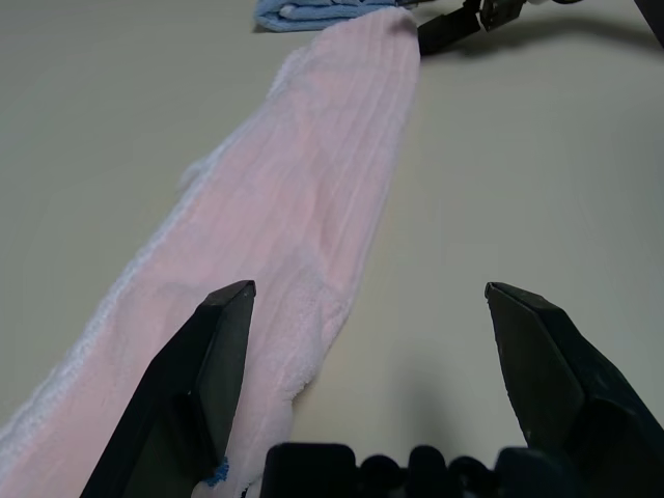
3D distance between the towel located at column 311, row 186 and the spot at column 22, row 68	39.0cm
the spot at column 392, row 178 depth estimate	26.6cm
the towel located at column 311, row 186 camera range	24.8cm
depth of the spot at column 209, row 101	35.3cm
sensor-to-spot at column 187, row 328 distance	9.2cm
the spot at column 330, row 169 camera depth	25.9cm
